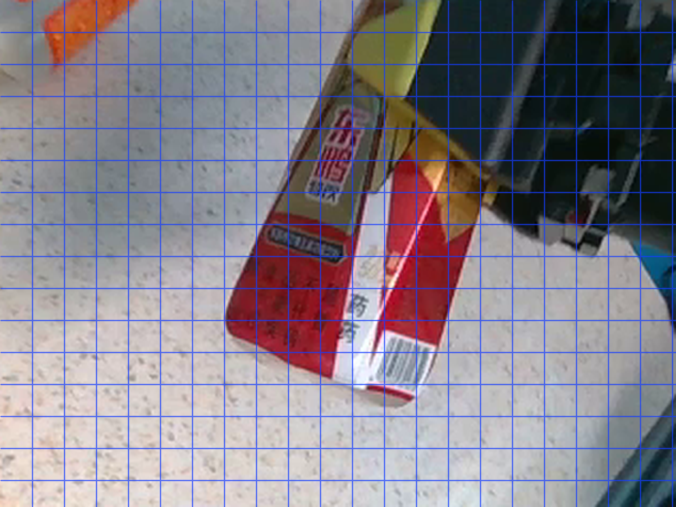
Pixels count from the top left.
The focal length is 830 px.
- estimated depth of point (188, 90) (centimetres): 50.0
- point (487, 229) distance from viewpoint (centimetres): 62.4
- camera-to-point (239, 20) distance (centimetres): 54.8
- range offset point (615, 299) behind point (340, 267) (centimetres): 42.0
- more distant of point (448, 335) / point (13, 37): point (448, 335)
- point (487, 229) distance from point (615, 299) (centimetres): 14.5
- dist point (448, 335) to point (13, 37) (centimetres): 32.7
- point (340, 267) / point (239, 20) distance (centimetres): 32.6
